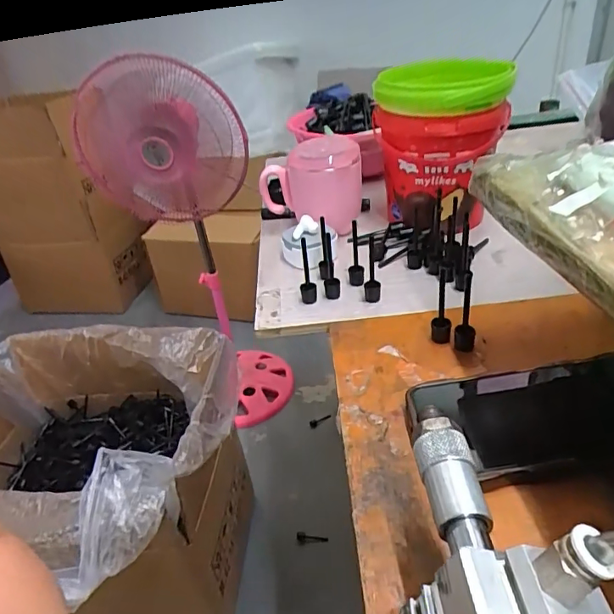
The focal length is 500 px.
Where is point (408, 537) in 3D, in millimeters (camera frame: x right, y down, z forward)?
(52, 119, 258)

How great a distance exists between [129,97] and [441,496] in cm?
99.8

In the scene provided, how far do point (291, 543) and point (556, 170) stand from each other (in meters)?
0.963

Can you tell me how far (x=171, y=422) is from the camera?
3.111 feet

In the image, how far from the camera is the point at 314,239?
0.506 meters

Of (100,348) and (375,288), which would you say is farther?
(100,348)

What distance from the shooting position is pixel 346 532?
103.6cm

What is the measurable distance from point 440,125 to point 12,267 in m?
1.873

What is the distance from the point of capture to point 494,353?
1.223 ft

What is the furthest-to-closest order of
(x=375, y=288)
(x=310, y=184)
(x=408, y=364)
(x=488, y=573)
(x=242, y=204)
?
(x=242, y=204)
(x=310, y=184)
(x=375, y=288)
(x=408, y=364)
(x=488, y=573)

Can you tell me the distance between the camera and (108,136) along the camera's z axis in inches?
39.70

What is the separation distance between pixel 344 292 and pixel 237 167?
74.1 centimetres

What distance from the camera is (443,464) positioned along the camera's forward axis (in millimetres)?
208

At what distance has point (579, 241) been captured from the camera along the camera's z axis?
0.745ft

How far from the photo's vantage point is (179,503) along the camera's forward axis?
685 millimetres

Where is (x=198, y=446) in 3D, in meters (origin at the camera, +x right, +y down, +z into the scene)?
(-0.147, 0.188, 0.671)

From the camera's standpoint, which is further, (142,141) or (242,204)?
(242,204)

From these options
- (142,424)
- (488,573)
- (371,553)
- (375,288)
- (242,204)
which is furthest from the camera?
(242,204)

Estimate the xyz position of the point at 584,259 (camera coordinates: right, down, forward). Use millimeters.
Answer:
(121, -21, 217)

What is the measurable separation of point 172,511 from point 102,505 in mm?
136

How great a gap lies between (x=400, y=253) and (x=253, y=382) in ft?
3.041

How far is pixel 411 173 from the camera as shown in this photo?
500mm

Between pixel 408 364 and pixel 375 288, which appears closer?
pixel 408 364
